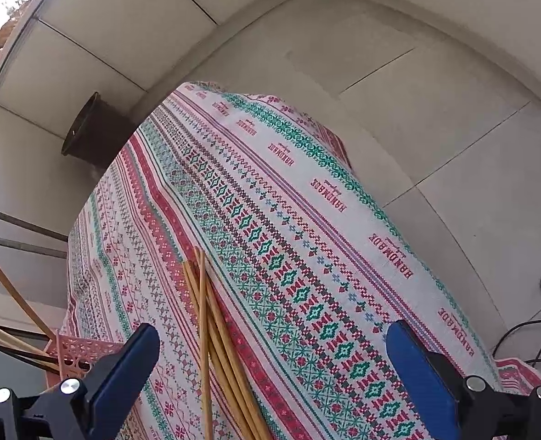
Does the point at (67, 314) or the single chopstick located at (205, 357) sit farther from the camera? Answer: the point at (67, 314)
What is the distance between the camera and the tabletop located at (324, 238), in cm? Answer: 21 cm
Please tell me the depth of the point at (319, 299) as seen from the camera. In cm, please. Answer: 20 cm
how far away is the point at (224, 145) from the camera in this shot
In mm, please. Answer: 322 mm
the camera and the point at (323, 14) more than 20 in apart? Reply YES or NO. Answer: YES
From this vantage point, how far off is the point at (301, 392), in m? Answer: 0.18 m
